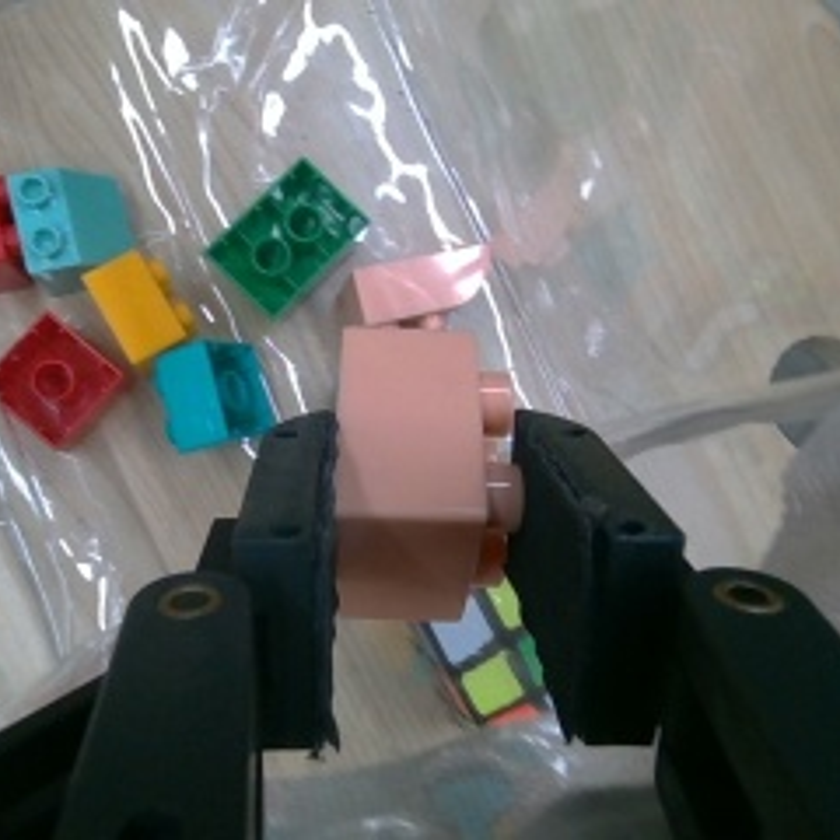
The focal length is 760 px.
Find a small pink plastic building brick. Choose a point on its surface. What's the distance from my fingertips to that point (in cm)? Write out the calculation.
Where the fingertips would meet: at (419, 465), depth ≈ 11.2 cm
Small pink plastic building brick: at (428, 502), depth ≈ 9.5 cm
Ahead = object depth - fingertip depth = 9.5 - 11.2 = -1.7 cm
Right of the fingertips ≈ 0.0 cm
Down from the fingertips ≈ 0.4 cm
Distance = √(ahead² + right² + down²) = √((-1.7)² + 0.0² + 0.4²) = 1.7 cm
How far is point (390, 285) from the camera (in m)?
0.245
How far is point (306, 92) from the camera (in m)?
0.279
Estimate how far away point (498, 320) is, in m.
0.284
